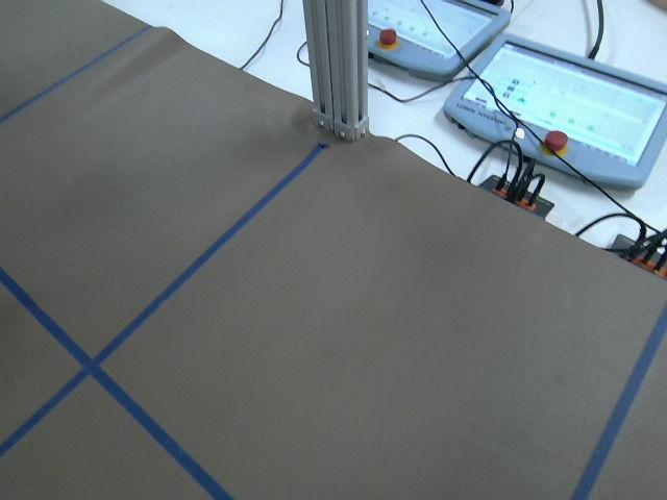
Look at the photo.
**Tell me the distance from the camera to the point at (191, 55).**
Maybe 71.9 centimeters.

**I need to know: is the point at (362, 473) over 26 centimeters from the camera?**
yes

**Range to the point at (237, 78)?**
Looks like 68.0 centimeters.

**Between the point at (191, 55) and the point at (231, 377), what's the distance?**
roughly 50.8 centimeters

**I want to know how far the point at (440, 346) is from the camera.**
The camera is 44.2 centimeters from the point at (440, 346).

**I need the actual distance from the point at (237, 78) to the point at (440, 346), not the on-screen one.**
Approximately 46.9 centimeters.

